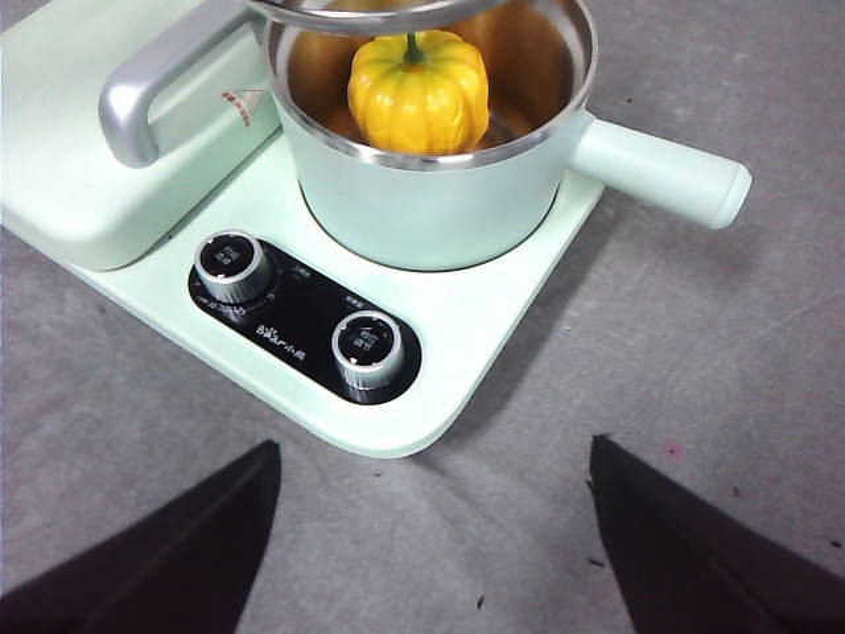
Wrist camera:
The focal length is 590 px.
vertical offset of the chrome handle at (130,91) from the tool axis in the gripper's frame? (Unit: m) In gripper coordinates, the vertical correction needed to align with the chrome handle at (130,91) is 0.07 m up.
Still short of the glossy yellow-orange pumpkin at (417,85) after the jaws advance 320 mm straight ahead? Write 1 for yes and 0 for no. 0
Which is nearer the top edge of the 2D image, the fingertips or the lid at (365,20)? The lid at (365,20) is nearer the top of the 2D image than the fingertips.
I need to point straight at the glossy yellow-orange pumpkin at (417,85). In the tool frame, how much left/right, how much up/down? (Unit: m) The gripper should go 0.01 m left and 0.07 m up.
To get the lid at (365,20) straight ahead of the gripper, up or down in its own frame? In gripper coordinates, the vertical direction toward the lid at (365,20) is up.
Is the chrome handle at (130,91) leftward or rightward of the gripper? Left, no doubt.
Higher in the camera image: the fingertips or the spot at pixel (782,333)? In the camera image, the spot at pixel (782,333) appears higher than the fingertips.
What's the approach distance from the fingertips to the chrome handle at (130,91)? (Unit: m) Something like 0.20 m.
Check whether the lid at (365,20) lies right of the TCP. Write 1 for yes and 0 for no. 0
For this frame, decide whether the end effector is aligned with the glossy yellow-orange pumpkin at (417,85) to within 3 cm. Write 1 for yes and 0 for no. 0
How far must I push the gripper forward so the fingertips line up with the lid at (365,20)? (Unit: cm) The lid at (365,20) is 16 cm ahead.
